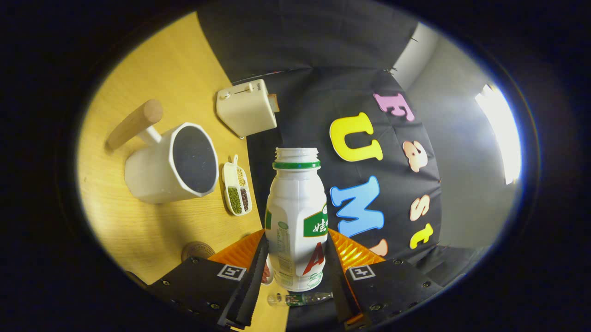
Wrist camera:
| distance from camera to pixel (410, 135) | 73.6cm |
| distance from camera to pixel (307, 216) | 10.2cm |
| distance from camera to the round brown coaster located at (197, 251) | 16.5cm |
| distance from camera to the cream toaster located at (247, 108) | 38.6cm |
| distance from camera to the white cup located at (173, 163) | 7.9cm |
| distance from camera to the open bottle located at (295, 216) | 10.0cm |
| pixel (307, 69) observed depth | 75.6cm |
